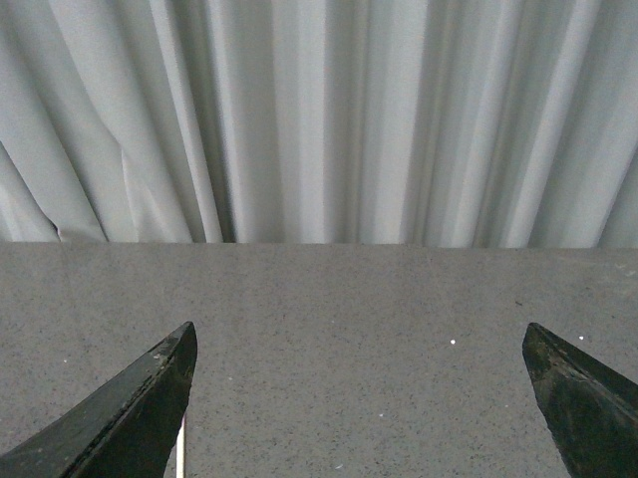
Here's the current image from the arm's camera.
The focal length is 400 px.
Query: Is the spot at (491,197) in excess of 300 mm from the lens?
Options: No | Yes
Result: Yes
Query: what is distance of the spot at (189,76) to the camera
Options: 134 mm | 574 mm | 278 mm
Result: 574 mm
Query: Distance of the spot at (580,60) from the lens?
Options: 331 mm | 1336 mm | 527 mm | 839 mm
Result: 527 mm
